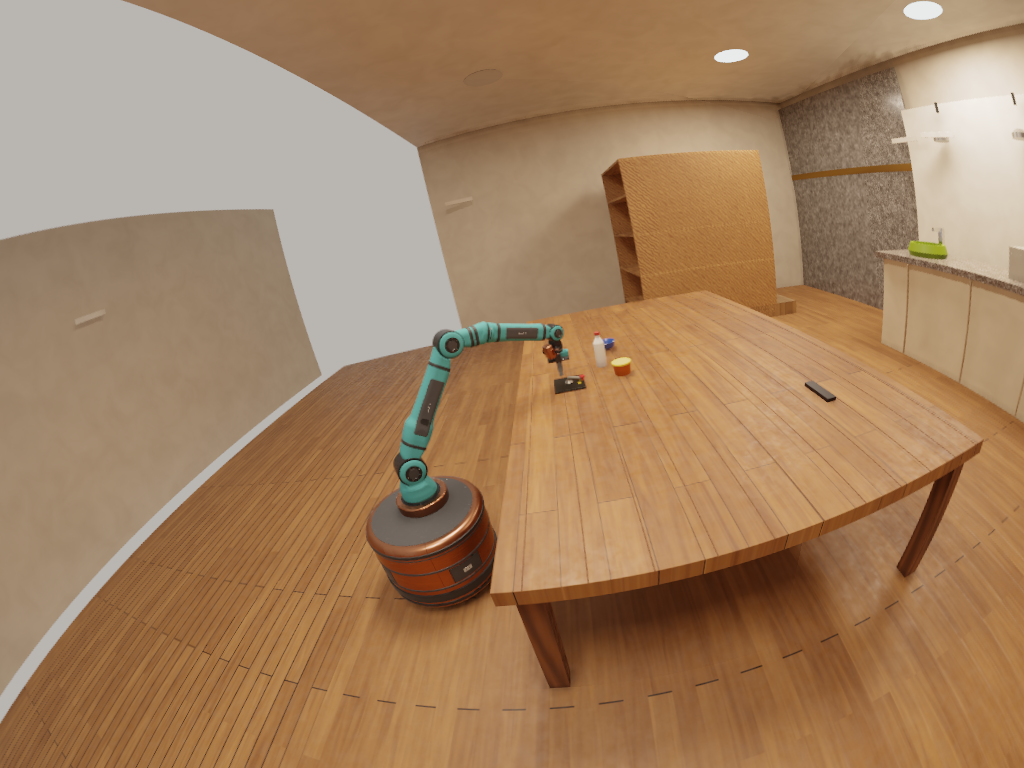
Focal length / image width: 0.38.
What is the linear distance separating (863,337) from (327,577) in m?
5.507

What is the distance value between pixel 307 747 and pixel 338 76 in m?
4.515

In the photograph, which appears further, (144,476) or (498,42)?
(144,476)

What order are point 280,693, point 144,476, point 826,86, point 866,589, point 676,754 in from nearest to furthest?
point 676,754, point 866,589, point 280,693, point 144,476, point 826,86

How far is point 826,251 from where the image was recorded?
471.7cm

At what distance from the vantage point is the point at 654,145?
16.811ft

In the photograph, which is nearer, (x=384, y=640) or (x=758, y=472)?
(x=758, y=472)

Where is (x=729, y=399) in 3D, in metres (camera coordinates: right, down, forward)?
(0.914, 0.065, 1.458)

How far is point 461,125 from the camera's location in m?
4.855

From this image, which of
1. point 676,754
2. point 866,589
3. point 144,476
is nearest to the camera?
point 676,754

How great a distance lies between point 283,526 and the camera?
250.4 centimetres

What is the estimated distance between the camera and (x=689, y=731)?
837 mm

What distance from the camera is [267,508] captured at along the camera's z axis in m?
2.785

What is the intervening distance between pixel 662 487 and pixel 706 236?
4.187m

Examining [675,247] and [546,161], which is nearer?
[675,247]

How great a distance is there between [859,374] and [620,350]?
4.608 ft

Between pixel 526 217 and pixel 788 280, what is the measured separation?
4.890m

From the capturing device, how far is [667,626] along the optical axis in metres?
1.285

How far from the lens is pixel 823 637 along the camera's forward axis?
3.056 feet

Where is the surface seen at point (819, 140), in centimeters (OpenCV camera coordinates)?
(481.3, -381.1, 386.6)

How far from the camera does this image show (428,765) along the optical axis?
0.889 meters

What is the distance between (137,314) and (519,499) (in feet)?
16.485

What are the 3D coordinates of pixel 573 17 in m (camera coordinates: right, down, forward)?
(0.527, -3.142, 2.250)
